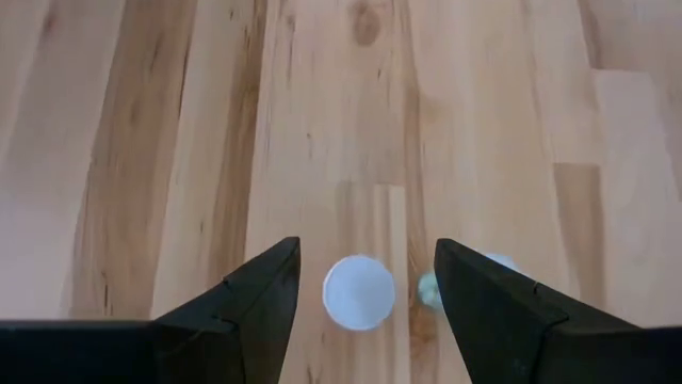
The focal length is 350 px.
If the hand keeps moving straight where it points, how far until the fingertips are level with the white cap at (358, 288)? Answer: 0.8 centimetres
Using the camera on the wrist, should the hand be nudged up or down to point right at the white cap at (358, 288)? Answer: down
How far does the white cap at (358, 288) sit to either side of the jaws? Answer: left by 0.5 centimetres
